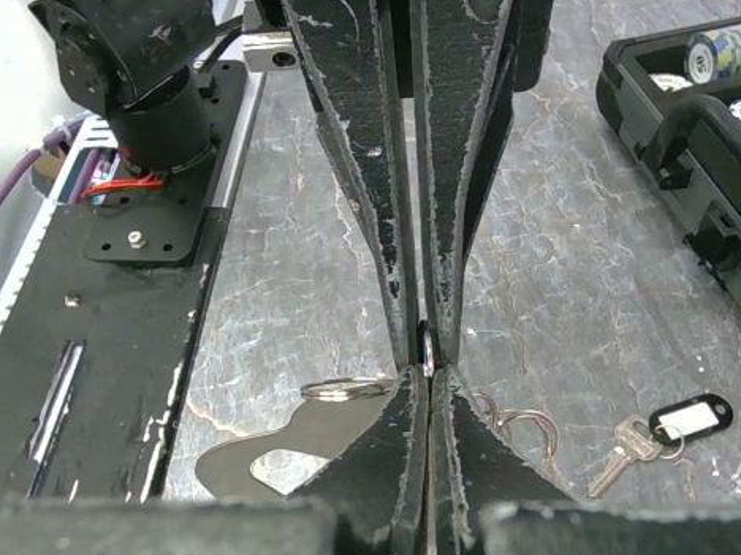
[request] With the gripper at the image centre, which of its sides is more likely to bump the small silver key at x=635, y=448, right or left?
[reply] Right.
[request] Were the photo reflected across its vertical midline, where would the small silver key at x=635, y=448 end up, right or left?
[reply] Left.
